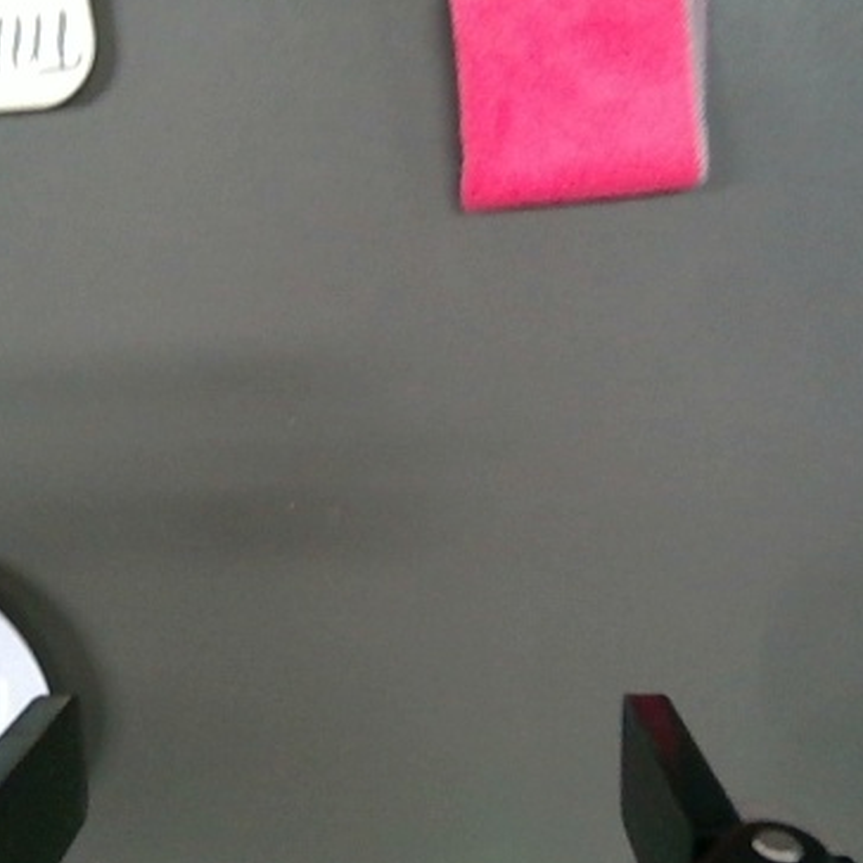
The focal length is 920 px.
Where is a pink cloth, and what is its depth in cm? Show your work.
Pixel: (574, 34)
Opposite edges: (459, 75), (703, 62)
Apparent span = sqrt((703 - 459)^2 + (75 - 62)^2) = 244 px
True span ≈ 11.6 cm
Depth = focal length * true span / apparent span = 920 * 11.6 / 244 = 43.7 cm
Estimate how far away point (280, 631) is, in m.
0.57
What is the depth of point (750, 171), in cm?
45.9
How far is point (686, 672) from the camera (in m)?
0.54
